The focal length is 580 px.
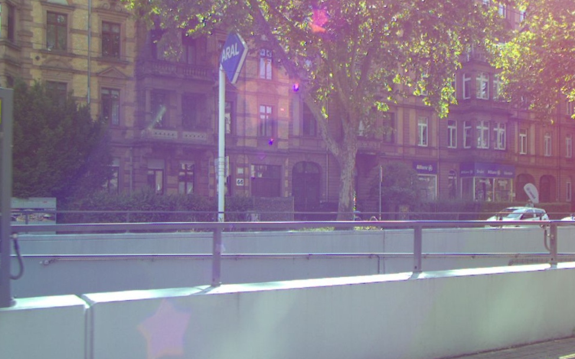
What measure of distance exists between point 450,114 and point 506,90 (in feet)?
23.8

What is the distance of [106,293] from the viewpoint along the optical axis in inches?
447

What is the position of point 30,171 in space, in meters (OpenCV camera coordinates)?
(-10.49, -0.33, 22.97)

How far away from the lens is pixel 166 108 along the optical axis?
33130 mm

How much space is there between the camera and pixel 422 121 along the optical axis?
4579 centimetres

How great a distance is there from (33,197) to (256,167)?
19.1 metres

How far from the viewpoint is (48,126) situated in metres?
23.5

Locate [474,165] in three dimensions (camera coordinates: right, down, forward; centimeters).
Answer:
(1431, -100, 4618)

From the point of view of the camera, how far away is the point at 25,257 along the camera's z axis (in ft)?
34.7

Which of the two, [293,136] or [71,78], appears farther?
[293,136]

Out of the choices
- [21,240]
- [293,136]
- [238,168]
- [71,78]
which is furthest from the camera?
[293,136]

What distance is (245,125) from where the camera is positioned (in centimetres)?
3635

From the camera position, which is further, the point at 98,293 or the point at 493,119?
the point at 493,119

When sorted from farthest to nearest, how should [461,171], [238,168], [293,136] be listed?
[461,171] → [293,136] → [238,168]

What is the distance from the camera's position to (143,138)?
3102cm

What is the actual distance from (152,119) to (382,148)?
16650 mm

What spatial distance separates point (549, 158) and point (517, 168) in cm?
378

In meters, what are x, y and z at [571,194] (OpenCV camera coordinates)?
(23.96, 1.29, 51.35)

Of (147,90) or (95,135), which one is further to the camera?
(147,90)

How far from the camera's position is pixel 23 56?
1134 inches

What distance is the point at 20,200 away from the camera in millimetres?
22966

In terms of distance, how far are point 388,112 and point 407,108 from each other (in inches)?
70.6

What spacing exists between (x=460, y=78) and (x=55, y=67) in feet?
103
